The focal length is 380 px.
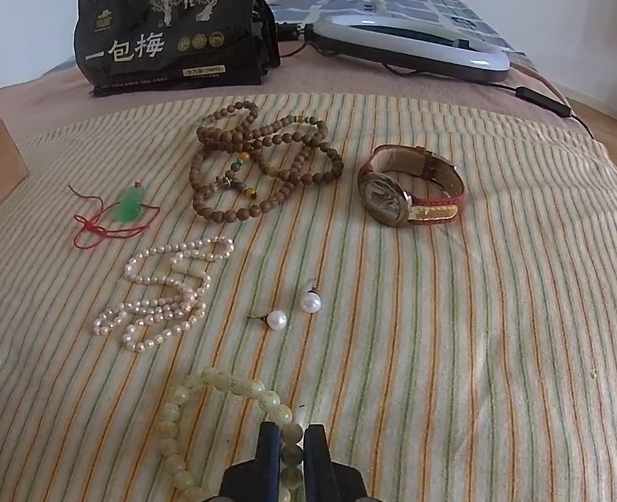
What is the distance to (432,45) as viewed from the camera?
340 mm

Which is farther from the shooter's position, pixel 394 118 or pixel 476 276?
pixel 394 118

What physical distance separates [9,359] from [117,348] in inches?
2.83

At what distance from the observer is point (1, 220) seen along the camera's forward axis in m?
0.23

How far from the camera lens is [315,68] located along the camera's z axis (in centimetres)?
37.7

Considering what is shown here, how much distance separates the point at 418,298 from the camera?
166 mm

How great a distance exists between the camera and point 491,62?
0.36 meters

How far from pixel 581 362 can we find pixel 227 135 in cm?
25.2

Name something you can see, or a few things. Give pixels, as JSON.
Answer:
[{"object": "pale bead bracelet", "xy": [184, 418]}]

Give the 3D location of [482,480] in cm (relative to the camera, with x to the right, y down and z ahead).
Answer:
(6.7, 8.0, 11.0)

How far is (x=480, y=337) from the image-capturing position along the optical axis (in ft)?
0.50

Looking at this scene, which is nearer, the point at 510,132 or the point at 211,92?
the point at 510,132

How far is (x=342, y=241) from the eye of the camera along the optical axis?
7.50 inches

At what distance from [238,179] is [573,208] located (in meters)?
0.22

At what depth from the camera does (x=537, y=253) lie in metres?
0.19

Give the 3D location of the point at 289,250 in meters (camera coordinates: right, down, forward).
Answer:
(-0.009, 0.000, 0.186)

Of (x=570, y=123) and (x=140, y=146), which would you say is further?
(x=570, y=123)

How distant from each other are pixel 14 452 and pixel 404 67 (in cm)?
44.2
